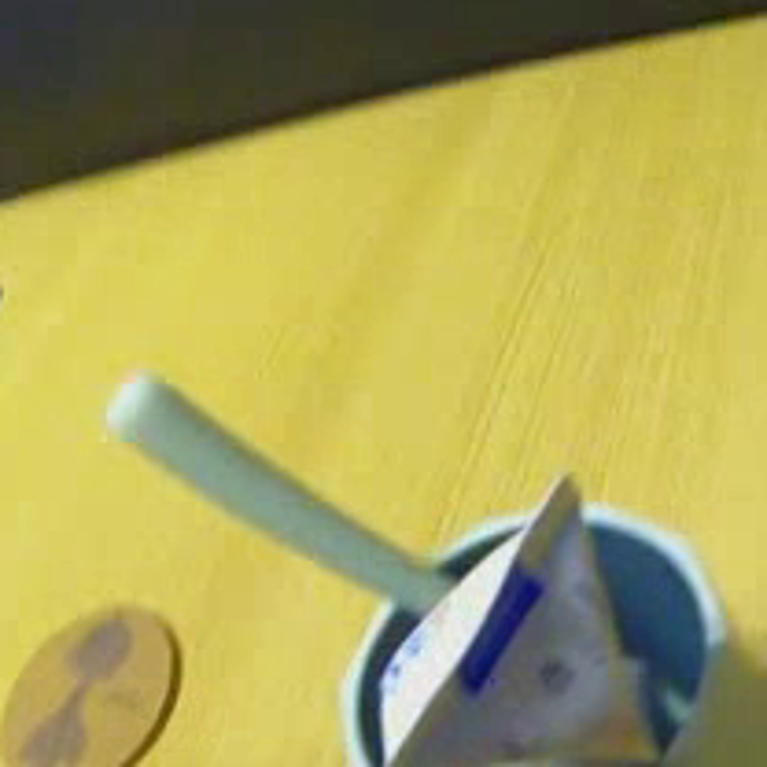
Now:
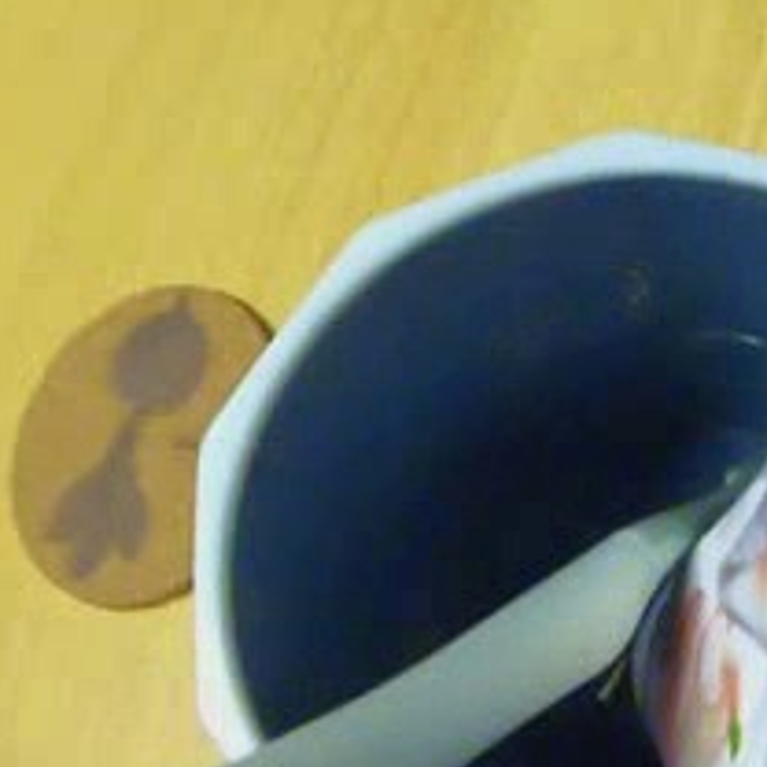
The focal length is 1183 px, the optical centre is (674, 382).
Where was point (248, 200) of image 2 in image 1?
[168, 547]
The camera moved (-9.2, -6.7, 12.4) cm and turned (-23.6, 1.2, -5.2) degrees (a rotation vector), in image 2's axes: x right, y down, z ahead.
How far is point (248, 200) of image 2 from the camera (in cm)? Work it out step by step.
Same point in image 1: (168, 547)
Lens distortion: too large to triangulate
Estimated depth ≈ 27.7 cm
